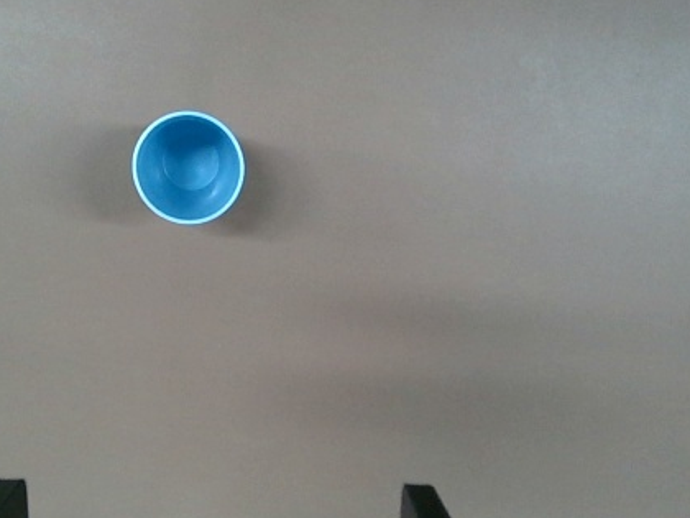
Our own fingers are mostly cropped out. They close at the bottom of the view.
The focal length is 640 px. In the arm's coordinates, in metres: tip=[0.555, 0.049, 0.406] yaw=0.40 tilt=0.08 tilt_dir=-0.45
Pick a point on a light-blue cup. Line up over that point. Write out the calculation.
Light-blue cup: at (189, 168)
Spot straight below the gripper: (222, 254)
Error right in the picture ≈ -0.025 m
Error up in the picture ≈ 0.076 m
Picture right, in the arm's axes = (cos(yaw), sin(yaw)) = (cos(0.40), sin(0.40)) = (0.921, 0.389)
Picture up, in the arm's axes = (-sin(yaw), cos(yaw)) = (-0.389, 0.921)
Move = error right * picture right + error up * picture up = -0.025 * (0.921, 0.389) + 0.076 * (-0.389, 0.921) = (-0.053, 0.060) m
New position = tip + move = (0.555, 0.049) + (-0.053, 0.060) = (0.502, 0.109) m
Length of the move = sqrt((-0.053)^2 + 0.060^2) = 0.080 m
Already lined up (within 0.02 m)? 0.080 >= 0.02, so no
